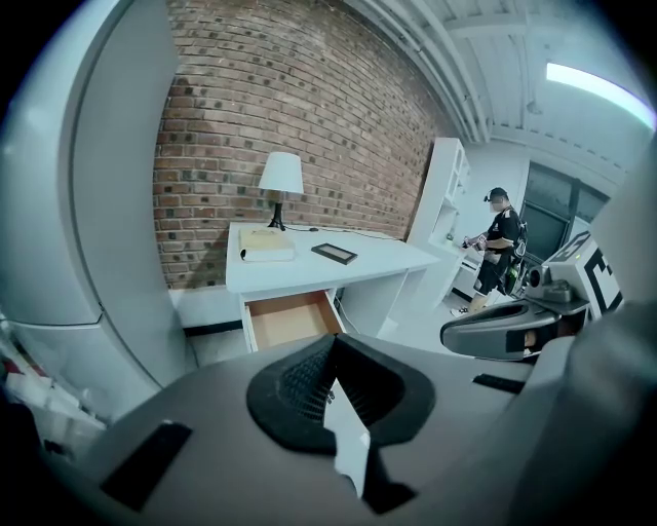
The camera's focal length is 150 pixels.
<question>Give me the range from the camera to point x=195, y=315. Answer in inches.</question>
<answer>29.9 inches.</answer>
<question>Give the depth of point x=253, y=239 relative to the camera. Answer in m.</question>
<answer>0.453 metres.</answer>
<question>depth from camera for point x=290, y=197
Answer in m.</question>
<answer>0.850 metres.</answer>
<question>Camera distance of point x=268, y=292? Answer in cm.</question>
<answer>39.9 centimetres.</answer>
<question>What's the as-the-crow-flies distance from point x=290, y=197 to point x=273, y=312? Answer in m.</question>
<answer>0.640 metres.</answer>
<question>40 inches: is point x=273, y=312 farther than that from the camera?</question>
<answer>No.</answer>
